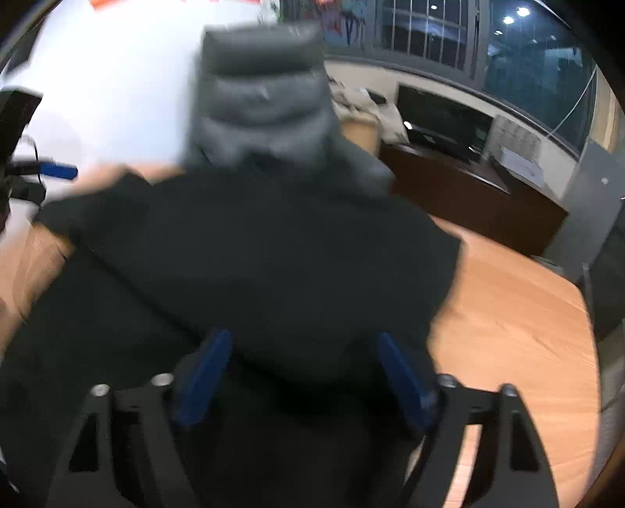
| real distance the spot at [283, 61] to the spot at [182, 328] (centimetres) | 97.9 |
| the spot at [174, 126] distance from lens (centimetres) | 84.2 |
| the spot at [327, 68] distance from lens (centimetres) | 113.6 |
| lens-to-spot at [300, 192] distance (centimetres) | 30.2 |
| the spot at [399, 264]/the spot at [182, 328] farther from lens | spot at [399, 264] |
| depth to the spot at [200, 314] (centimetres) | 17.6 |
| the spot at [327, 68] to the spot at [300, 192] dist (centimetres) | 144.2 |
